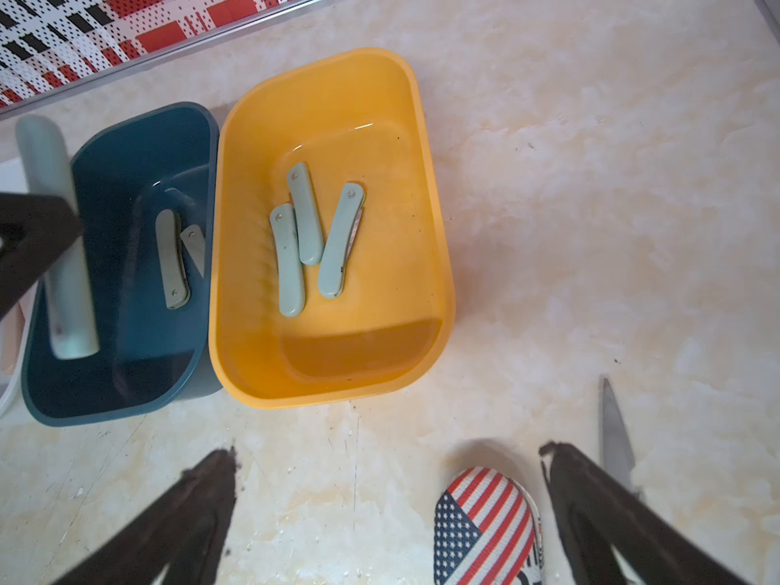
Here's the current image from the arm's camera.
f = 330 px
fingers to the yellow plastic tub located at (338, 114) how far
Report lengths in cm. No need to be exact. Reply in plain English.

From the end effector fingertips to the yellow plastic tub located at (338, 114) it is 29 centimetres.

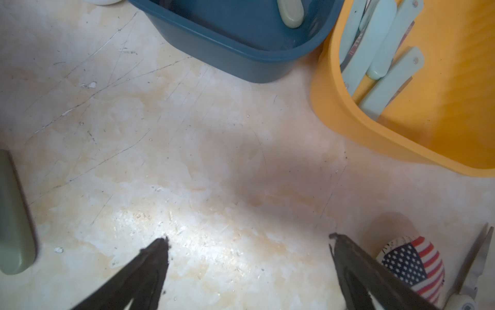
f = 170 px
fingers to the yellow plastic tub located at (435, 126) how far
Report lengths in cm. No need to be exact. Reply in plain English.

From the end effector fingertips to the yellow plastic tub located at (435, 126) it is 23 centimetres.

